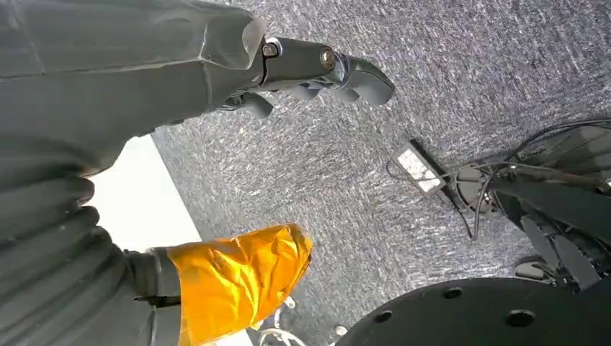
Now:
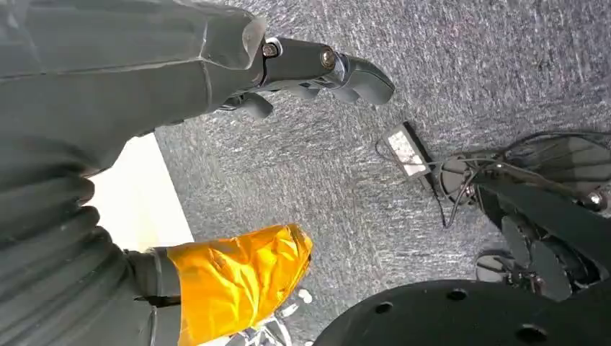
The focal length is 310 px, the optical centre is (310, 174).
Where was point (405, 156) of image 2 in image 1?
[417, 173]
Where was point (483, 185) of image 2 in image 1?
[499, 189]
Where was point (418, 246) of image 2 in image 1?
[449, 263]
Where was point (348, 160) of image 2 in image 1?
[363, 186]
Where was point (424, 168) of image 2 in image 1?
[438, 181]
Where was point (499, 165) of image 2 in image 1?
[513, 166]
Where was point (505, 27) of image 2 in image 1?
[489, 34]
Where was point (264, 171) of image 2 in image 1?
[284, 210]
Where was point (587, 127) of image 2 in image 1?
[597, 115]
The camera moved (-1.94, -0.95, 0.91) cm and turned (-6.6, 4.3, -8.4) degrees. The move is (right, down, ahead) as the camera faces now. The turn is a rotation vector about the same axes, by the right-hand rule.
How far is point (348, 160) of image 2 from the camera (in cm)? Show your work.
Match in image 1: (363, 186)
Lens distortion: small
With the camera's turn undone = (363, 186) rotated by (6.6, -4.3, 8.4) degrees = (340, 156)
Disparity in x = 340 - 348 = -8 px, too small to triangulate
Depth by eye ≈ 74.7 cm
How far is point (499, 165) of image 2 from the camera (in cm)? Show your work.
Match in image 1: (513, 166)
Lens distortion: small
With the camera's turn undone = (513, 166) rotated by (6.6, -4.3, 8.4) degrees = (484, 158)
Disparity in x = 484 - 499 = -15 px
Pixels from centre = 484 - 310 = 174 px
Depth = (focal length · move right - pixels from centre · move ahead) / disparity = (310 · (-1.94) - 174 · 0.91) / (-15) = (-601.4 - 158.34) / (-15) = -759.74 / (-15) = 50.6 cm
